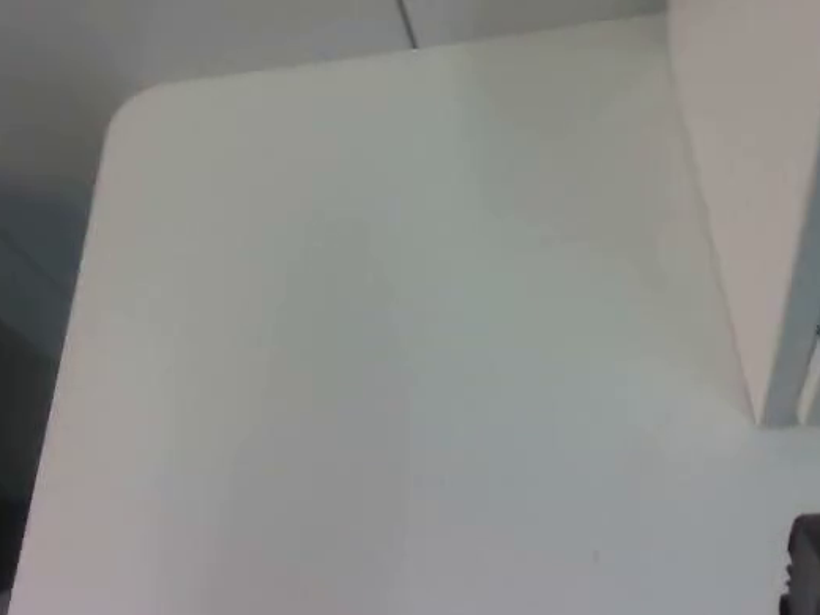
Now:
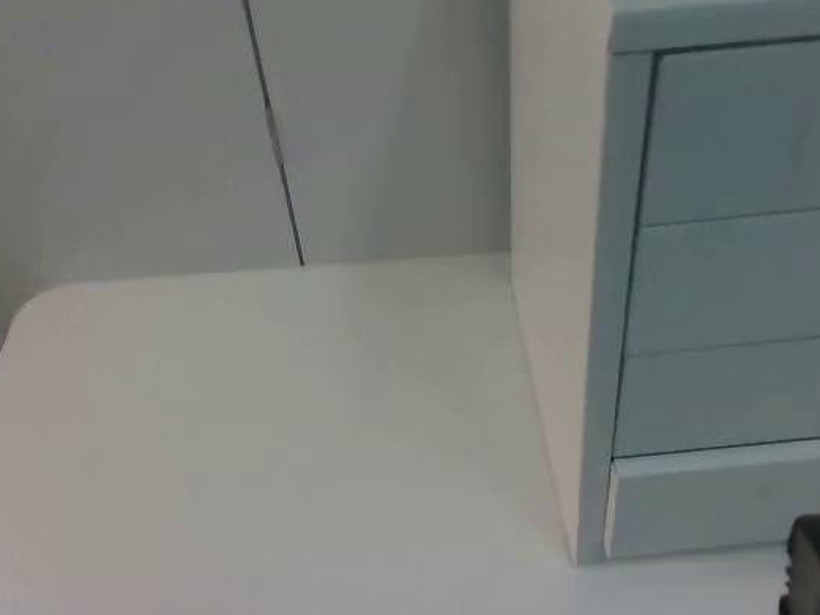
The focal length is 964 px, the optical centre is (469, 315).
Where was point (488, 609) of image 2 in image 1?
[655, 479]
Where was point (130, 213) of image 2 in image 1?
[207, 3]
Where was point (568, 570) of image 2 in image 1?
[750, 431]
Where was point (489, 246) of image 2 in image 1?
[634, 8]
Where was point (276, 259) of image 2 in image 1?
[383, 43]
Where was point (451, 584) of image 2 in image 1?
[612, 449]
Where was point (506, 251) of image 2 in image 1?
[659, 12]
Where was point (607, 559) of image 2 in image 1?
[801, 425]
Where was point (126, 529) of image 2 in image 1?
[251, 386]
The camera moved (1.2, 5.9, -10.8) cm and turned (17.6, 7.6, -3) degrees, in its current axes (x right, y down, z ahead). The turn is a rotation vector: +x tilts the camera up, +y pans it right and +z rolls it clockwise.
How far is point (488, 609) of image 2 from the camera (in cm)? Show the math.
Match in image 1: (655, 479)
Lens distortion: small
Without the rotation = (655, 479) rotated by (-17.6, -7.6, 3) degrees = (519, 813)
Parallax in y = 813 − 609 = 204 px
Pixels from centre = 813 − 315 = 498 px
Depth = (focal length × move down − pixels from centre × move ahead) ÷ parallax = (964 × 5.9 − 498 × (-10.8)) ÷ 204 = (5687.6 − (-5378.4)) ÷ 204 = 11066 ÷ 204 = 54.2 cm
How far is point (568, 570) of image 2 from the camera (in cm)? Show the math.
Match in image 1: (750, 431)
Lens distortion: small
Without the rotation = (750, 431) rotated by (-17.6, -7.6, 3) degrees = (619, 758)
Parallax in y = 758 − 570 = 188 px
Pixels from centre = 758 − 315 = 443 px
Depth = (focal length × move down − pixels from centre × move ahead) ÷ parallax = (964 × 5.9 − 443 × (-10.8)) ÷ 188 = (5687.6 − (-4784.4)) ÷ 188 = 10472 ÷ 188 = 55.7 cm
